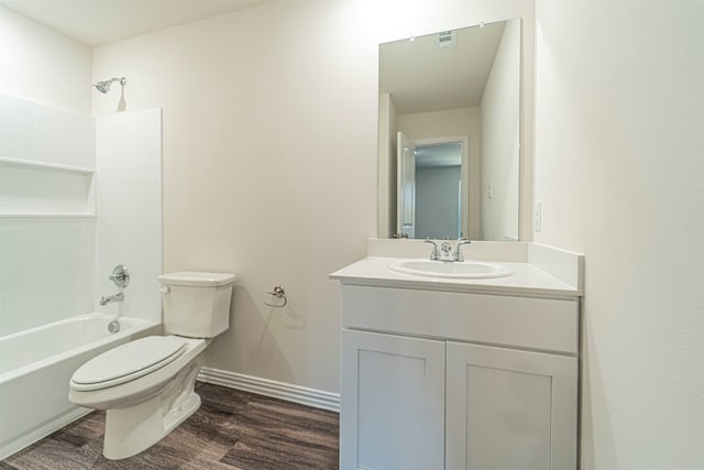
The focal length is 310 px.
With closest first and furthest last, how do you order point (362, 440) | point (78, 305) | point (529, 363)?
point (529, 363), point (362, 440), point (78, 305)

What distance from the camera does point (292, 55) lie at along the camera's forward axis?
72.3 inches

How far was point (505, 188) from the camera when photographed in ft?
5.03

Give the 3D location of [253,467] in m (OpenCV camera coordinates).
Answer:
(-0.44, 1.04, 1.37)

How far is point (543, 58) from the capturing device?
1.32 meters

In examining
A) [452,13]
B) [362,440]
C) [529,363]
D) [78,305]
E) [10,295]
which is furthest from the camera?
[78,305]

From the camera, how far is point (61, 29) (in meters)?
2.17

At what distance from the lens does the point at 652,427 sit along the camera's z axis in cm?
63

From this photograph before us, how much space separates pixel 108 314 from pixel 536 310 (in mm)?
2811

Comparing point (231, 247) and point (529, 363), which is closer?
point (529, 363)

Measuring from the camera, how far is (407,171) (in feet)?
5.57

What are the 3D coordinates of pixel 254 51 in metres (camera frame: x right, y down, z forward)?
(-0.61, -1.15, 1.92)

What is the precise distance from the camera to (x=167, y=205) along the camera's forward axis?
216cm

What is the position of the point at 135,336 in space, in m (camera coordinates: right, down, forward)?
(-1.41, 0.66, 2.00)

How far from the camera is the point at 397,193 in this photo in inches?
67.0

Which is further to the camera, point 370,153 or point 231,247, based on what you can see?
point 231,247

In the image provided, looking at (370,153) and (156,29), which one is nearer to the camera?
(370,153)

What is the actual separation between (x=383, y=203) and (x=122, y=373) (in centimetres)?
146

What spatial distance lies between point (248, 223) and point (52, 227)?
1449mm

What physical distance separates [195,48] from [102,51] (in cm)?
93

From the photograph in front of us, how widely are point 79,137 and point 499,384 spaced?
3.06m

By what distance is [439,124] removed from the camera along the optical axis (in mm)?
1644

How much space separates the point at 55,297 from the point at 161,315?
0.74 metres
